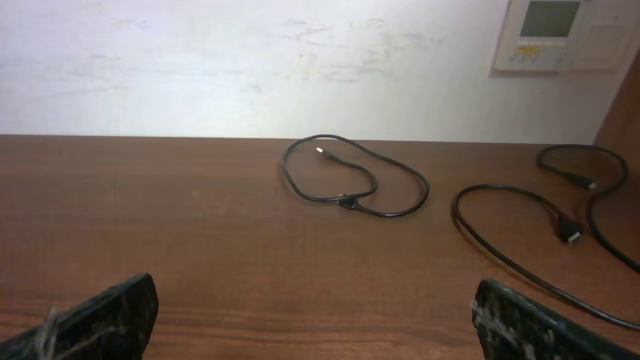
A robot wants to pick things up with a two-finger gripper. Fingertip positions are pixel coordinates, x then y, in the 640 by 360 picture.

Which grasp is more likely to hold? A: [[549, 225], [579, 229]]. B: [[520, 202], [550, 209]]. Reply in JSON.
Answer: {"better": "A", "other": "misses"}

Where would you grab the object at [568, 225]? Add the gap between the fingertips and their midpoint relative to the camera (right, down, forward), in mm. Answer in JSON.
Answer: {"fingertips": [[537, 211], [574, 214]], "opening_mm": 46, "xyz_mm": [317, 45, 427]}

